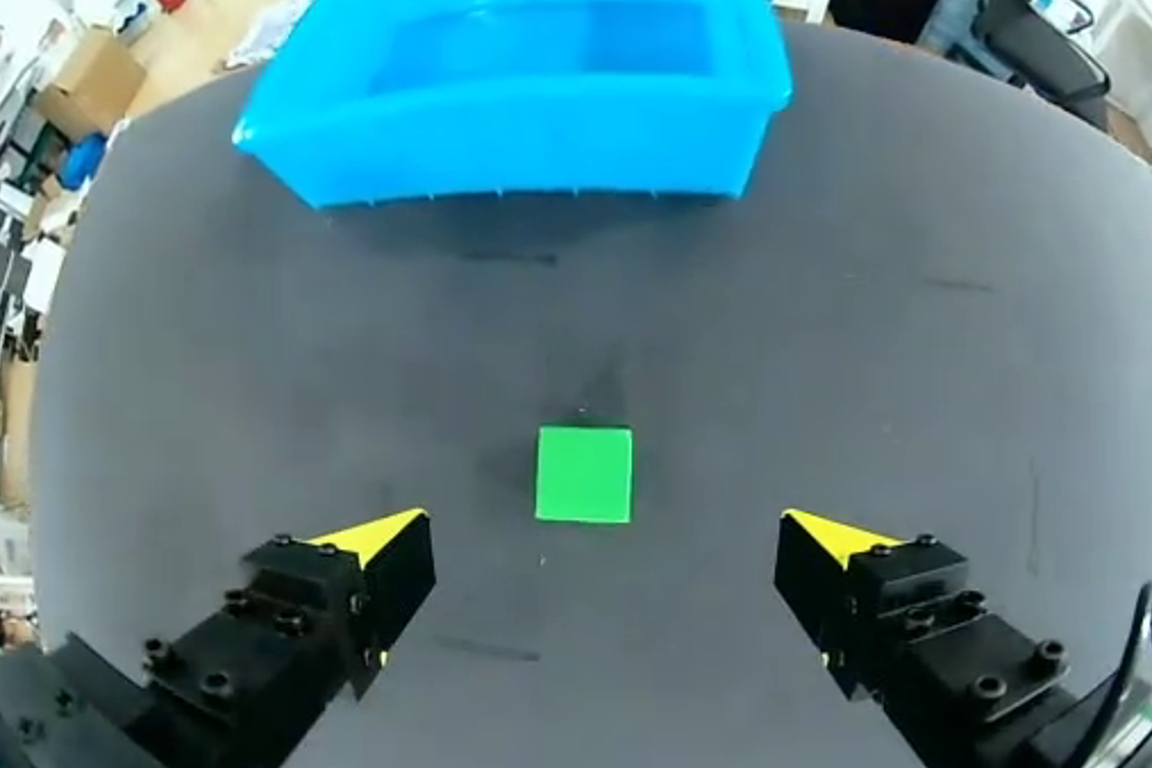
How far is the green cube seen at (587, 471) to the blue box seen at (519, 48) in centimeters?
Answer:
It comes to 22.6 centimetres.
How wide does the hand have to open to take the green cube in centimeters?
Answer:
Roughly 3.0 centimetres.
